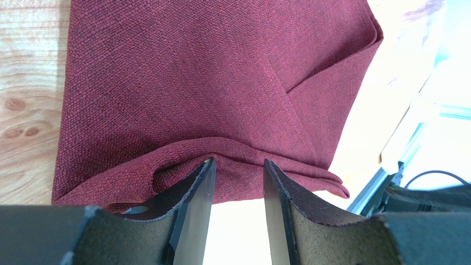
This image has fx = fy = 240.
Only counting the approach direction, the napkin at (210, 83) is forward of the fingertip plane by 35 mm.
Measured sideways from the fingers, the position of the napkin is 17 mm left.
